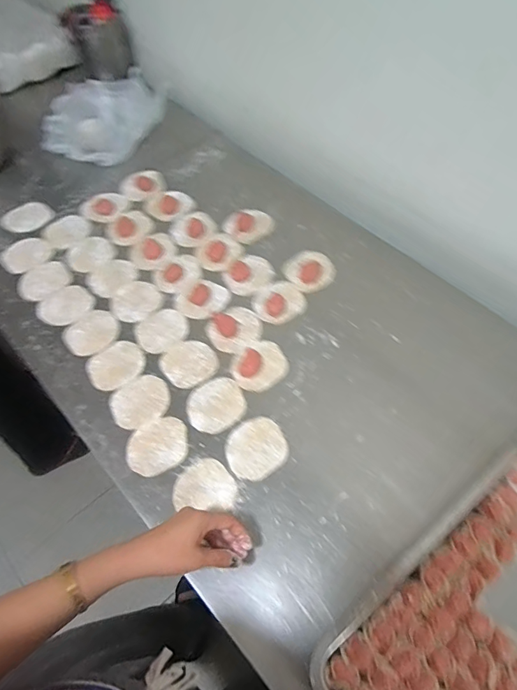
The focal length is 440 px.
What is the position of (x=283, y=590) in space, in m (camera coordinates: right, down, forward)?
(0.030, 0.296, 0.493)

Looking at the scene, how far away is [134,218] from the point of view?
909 mm

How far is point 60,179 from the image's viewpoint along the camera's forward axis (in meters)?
1.01

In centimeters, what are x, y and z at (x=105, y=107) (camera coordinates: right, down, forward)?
(-32.3, -49.6, 101.6)

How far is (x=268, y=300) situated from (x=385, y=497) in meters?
0.37

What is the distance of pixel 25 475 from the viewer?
150.8cm

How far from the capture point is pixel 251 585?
49.8cm

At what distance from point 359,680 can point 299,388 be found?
0.37 m

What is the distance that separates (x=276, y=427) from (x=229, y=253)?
1.190 ft

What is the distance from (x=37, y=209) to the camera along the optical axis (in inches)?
37.66

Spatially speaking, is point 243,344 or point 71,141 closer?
point 243,344

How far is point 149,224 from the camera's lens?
2.930 ft

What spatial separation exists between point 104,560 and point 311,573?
24.5 centimetres

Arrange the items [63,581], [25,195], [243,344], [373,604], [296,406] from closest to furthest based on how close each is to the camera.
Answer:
[63,581] < [373,604] < [296,406] < [243,344] < [25,195]

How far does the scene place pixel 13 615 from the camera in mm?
351

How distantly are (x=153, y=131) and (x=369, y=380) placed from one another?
0.78 m

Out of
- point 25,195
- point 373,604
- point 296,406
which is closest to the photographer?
point 373,604

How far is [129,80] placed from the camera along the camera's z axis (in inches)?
42.60

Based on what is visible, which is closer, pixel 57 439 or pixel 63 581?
pixel 63 581

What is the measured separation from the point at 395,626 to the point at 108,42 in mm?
1274

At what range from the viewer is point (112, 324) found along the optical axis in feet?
2.49

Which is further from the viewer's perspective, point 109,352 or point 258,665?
point 109,352

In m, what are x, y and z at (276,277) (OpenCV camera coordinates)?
(0.034, -0.113, 0.789)
